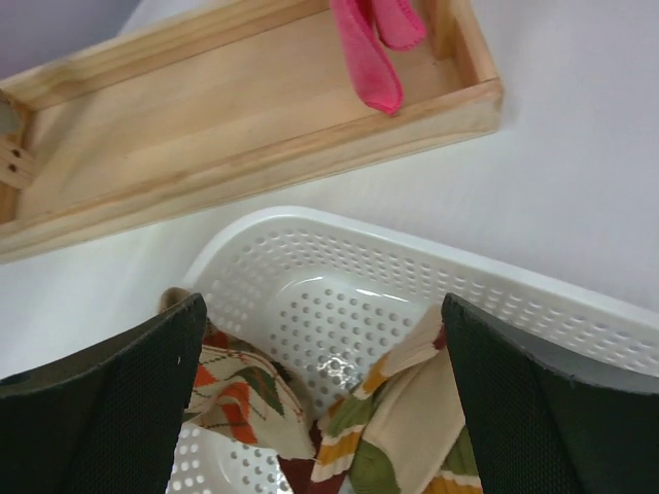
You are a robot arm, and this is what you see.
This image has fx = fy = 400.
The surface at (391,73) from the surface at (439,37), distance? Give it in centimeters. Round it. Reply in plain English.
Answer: Measured point to point, the surface at (391,73) and the surface at (439,37) are 12 cm apart.
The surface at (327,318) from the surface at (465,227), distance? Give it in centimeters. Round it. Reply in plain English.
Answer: Measured point to point, the surface at (327,318) and the surface at (465,227) are 14 cm apart.
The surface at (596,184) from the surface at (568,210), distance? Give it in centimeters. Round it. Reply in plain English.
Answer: Measured point to point, the surface at (596,184) and the surface at (568,210) are 3 cm apart.
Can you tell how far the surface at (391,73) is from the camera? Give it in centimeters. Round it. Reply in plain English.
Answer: The z-distance from the camera to the surface at (391,73) is 30 cm.
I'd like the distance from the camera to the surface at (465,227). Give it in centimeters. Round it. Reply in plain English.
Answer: From the look of it, the surface at (465,227) is 34 cm from the camera.
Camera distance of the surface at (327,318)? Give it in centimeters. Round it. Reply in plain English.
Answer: The scene depth at the surface at (327,318) is 34 cm.
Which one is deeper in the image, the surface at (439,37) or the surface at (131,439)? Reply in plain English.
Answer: Measured from the camera, the farther of the surface at (131,439) and the surface at (439,37) is the surface at (439,37).
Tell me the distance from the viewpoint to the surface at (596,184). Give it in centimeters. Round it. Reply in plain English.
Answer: The surface at (596,184) is at a depth of 32 cm.
